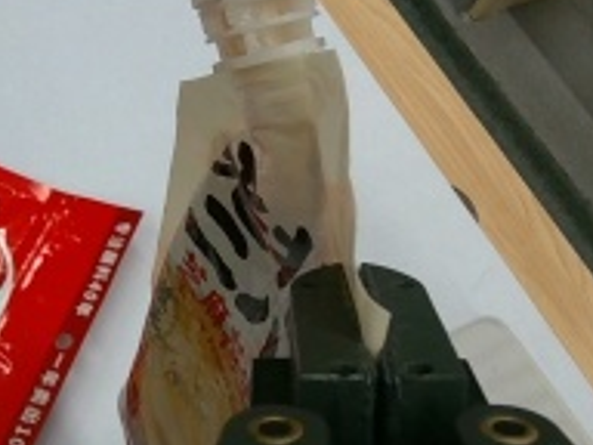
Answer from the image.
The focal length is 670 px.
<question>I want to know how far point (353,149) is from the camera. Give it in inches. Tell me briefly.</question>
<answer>About 17.8 in.</answer>
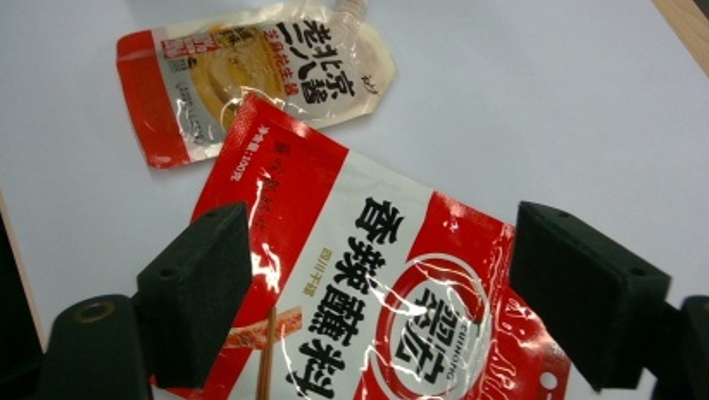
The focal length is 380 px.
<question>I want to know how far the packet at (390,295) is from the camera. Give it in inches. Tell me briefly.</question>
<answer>About 8.2 in.</answer>
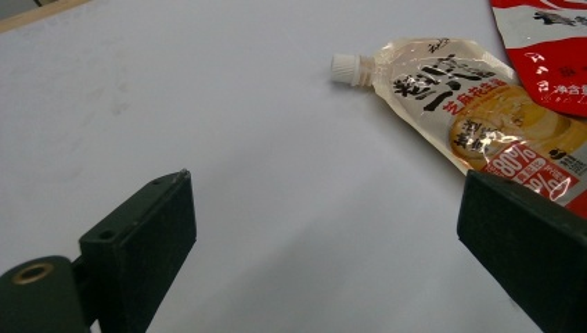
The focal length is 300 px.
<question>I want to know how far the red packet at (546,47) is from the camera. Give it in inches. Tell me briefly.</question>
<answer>About 7.6 in.</answer>
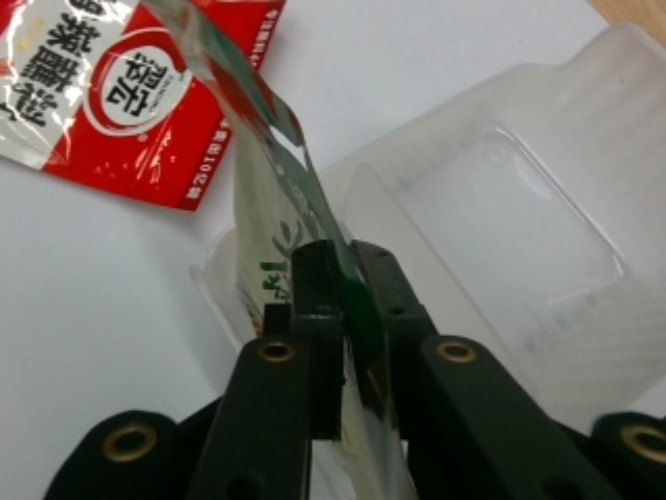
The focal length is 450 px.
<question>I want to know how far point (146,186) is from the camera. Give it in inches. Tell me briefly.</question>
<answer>About 9.7 in.</answer>
